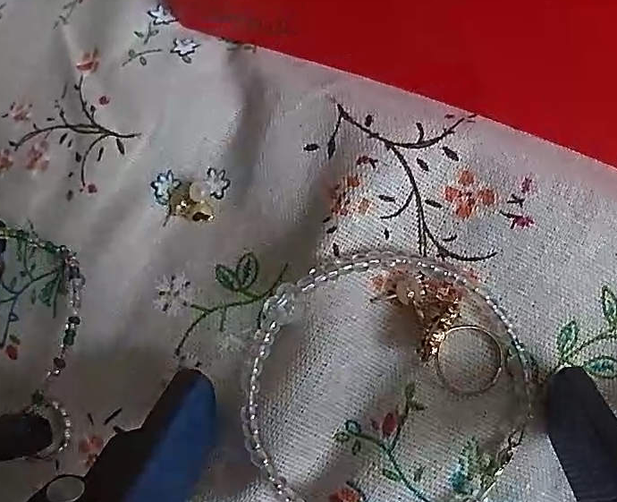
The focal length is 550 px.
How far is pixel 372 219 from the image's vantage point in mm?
126

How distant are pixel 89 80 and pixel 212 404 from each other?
0.111 metres

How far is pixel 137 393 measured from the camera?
0.413 ft

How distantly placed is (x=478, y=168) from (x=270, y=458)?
81mm

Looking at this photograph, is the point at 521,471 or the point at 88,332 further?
the point at 88,332

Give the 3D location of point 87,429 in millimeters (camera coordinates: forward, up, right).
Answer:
(124, -44, -56)

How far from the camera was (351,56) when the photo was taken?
0.137 meters

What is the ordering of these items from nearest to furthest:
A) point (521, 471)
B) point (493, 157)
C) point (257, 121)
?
point (521, 471) < point (493, 157) < point (257, 121)

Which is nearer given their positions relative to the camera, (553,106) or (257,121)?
(553,106)

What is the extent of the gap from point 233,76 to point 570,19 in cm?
9.6

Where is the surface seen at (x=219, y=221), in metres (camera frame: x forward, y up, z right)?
(0.137, 0.007, -0.023)

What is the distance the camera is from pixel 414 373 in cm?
11.5

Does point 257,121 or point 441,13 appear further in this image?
point 257,121

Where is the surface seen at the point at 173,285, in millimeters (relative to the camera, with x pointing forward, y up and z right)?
(134, -9, -34)

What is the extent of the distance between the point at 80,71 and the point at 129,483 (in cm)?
13.6

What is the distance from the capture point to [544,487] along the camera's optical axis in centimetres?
10.0

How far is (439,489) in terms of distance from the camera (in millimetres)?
105

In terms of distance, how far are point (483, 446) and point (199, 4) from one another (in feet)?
0.460

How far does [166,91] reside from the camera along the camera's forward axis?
15.5 cm

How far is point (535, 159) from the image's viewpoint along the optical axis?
12.2 cm

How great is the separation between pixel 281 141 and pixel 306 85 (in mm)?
18

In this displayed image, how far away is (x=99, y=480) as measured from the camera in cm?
8.0

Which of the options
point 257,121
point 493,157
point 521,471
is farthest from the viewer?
point 257,121
